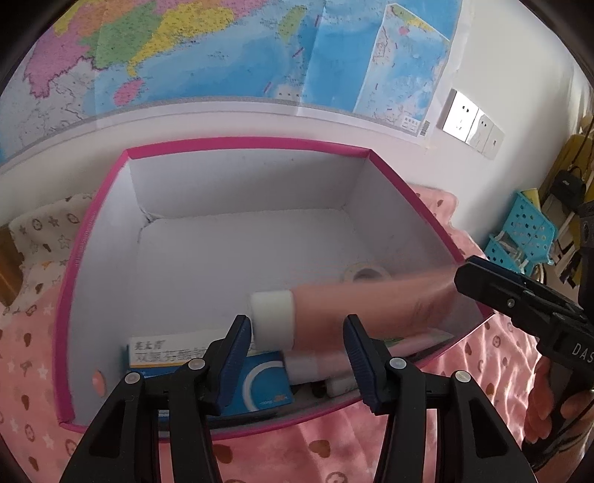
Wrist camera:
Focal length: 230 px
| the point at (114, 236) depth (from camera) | 0.155m |
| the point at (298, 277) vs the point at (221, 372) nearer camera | the point at (221, 372) |
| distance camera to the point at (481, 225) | 0.591m |
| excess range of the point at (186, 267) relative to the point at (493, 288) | 0.084m |
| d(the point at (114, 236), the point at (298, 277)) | 0.189m |
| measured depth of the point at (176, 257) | 0.221m |
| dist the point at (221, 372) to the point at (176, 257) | 0.186m |
